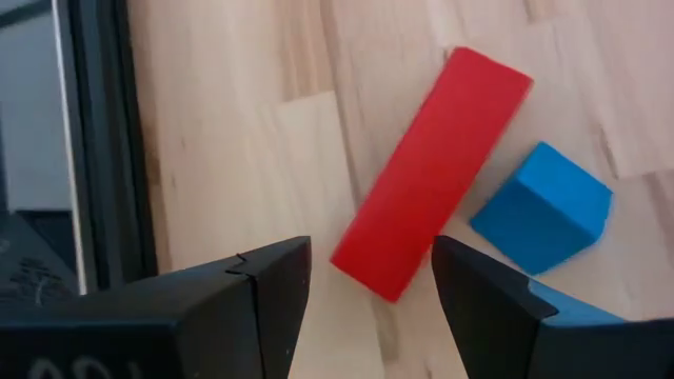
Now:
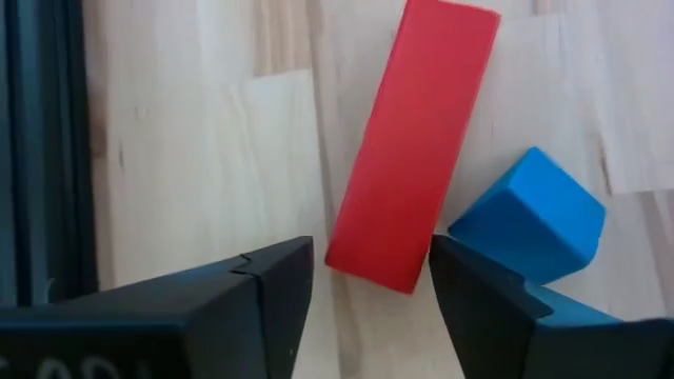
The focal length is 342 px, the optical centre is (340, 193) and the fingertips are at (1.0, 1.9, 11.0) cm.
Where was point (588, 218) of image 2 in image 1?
[595, 202]
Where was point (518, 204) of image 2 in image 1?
[530, 195]
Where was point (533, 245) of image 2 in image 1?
[546, 230]
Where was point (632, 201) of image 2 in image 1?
[638, 183]
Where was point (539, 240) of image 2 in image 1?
[551, 224]
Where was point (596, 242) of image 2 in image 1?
[603, 222]
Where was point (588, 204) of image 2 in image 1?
[594, 189]
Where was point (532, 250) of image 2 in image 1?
[546, 233]
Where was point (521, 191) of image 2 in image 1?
[532, 183]
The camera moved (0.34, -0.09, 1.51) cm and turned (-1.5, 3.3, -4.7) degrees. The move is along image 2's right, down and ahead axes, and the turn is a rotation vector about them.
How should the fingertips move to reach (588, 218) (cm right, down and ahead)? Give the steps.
Same point in image 1: (595, 202)
Lens distortion: small
Corrected for the turn = (595, 202) rotated by (1.5, -3.3, 4.7) degrees = (564, 212)
Disparity in x = 564 - 588 = -24 px
Pixels from centre = 564 - 340 = 224 px
Depth = (focal length × move right - pixels from centre × move ahead) / disparity = (342 × 0.34 - 224 × 1.51) / (-24) = (116.28 - 338.24) / (-24) = -221.96 / (-24) = 9.2 cm
Right of the camera = (x - centre x) × depth / focal length = (588 - 340) × 9.2 / 342 = 6.7 cm
Down from the camera = (y - centre y) × depth / focal length = (218 - 193) × 9.2 / 342 = 0.7 cm
From the fingertips = (right, down, depth) - fingertips = (6.7, 0.7, 9.2) - (1.0, 1.9, 11.0) = (5.7, -1.2, -1.8) cm
Between the fingers? no
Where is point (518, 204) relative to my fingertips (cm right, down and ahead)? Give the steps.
Same point in image 1: (530, 195)
Lens distortion: small
Corrected for the turn = (530, 195) rotated by (1.5, -3.3, 4.7) degrees = (505, 200)
Disparity in x = 505 - 518 = -13 px
Pixels from centre = 505 - 340 = 165 px
Depth = (focal length × move right - pixels from centre × move ahead) / disparity = (342 × 0.34 - 165 × 1.51) / (-13) = (116.28 - 249.15) / (-13) = -132.87 / (-13) = 10.2 cm
Right of the camera = (x - centre x) × depth / focal length = (518 - 340) × 10.2 / 342 = 5.3 cm
Down from the camera = (y - centre y) × depth / focal length = (204 - 193) × 10.2 / 342 = 0.3 cm
From the fingertips = (right, down, depth) - fingertips = (5.3, 0.3, 10.2) - (1.0, 1.9, 11.0) = (4.3, -1.6, -0.8) cm
Between the fingers? maybe
